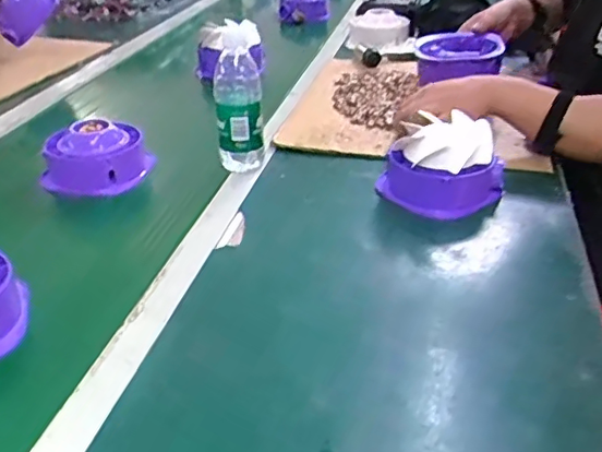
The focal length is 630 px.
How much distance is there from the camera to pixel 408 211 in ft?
2.499

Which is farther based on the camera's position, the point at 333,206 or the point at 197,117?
the point at 197,117

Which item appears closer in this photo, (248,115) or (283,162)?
(248,115)

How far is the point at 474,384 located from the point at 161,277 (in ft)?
1.035

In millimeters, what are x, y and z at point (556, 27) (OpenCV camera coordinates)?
(451, -349, 1120)

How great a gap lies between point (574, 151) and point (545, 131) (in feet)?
0.218

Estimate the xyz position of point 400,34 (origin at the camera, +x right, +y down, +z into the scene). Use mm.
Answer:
(206, -395, 1309)

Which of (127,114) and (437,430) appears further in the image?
(127,114)

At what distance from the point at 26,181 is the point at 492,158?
2.982 feet

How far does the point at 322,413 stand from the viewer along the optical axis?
19.07 inches

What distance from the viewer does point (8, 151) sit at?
1.227 metres

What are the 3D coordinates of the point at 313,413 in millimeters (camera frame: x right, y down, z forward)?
(10, 143, 484)

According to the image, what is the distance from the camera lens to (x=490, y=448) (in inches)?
18.03

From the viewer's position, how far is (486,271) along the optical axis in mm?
648

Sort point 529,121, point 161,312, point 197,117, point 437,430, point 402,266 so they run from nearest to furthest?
point 437,430 → point 161,312 → point 402,266 → point 529,121 → point 197,117

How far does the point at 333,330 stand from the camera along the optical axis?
568mm

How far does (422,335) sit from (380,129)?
0.461 m

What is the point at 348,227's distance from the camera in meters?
0.732

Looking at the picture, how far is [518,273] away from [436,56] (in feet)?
1.487

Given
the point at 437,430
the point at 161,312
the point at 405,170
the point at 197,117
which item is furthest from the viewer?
the point at 197,117

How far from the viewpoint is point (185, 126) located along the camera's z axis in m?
1.904

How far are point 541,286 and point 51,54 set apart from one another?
43.75 inches

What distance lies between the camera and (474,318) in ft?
1.907
